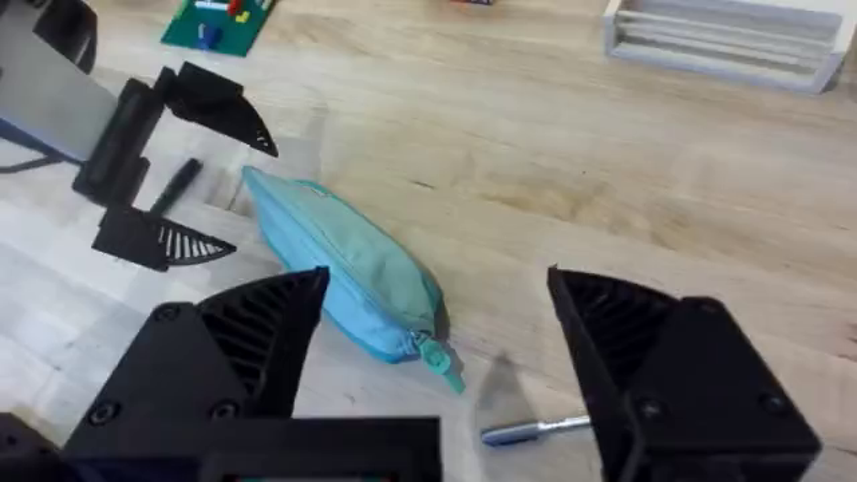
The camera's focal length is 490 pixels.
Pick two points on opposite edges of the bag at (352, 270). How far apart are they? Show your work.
True size: about 25.7 cm
Opposite edges: (243, 171), (461, 369)
Size in the image = sqrt((461 - 243)^2 + (369 - 171)^2) = 294 px
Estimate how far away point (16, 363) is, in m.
0.558
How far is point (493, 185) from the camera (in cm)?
46.5
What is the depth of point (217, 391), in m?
0.112
